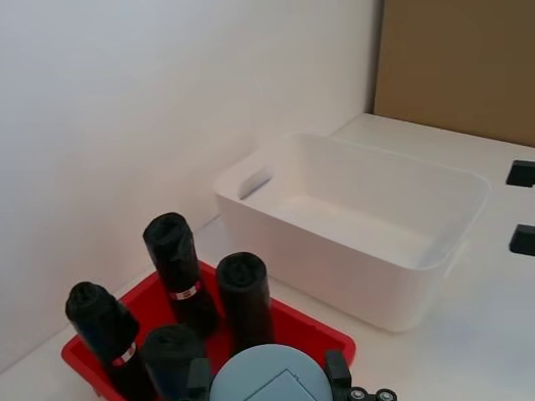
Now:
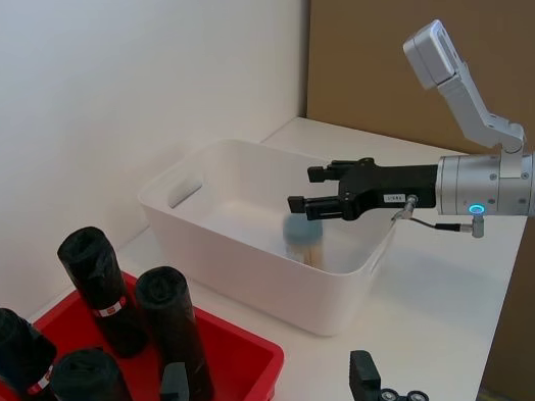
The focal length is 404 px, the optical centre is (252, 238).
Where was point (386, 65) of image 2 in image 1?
[464, 57]
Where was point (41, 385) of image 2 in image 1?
[124, 358]
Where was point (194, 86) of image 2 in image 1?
[266, 80]
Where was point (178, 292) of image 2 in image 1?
[258, 277]
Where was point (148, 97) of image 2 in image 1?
[223, 91]
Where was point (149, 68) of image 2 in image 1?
[225, 63]
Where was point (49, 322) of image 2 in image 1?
[131, 301]
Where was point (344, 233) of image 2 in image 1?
[418, 231]
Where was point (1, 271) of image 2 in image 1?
[86, 253]
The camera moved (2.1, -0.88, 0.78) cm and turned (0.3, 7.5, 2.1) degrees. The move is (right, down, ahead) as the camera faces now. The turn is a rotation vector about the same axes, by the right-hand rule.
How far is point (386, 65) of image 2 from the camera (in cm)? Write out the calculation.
In image 1: (464, 57)
Lens distortion: small
Corrected for the turn = (464, 57) rotated by (-0.3, -7.5, -2.1) degrees = (394, 63)
Parallax in x = 394 − 386 = 8 px, too small to triangulate
Depth by eye ≈ 77.4 cm
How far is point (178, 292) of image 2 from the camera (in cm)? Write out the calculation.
In image 1: (258, 277)
Lens distortion: small
Corrected for the turn = (258, 277) rotated by (-0.3, -7.5, -2.1) degrees = (206, 280)
Parallax in x = 206 − 178 = 28 px
Pixels from centre = 206 − 252 = -46 px
Depth = (focal length × move right − pixels from centre × move ahead) / parallax = (404 × 2.1 − (-46) × 0.78) / 28 = (848.4 − (-35.88)) / 28 = 884.28 / 28 = 31.6 cm
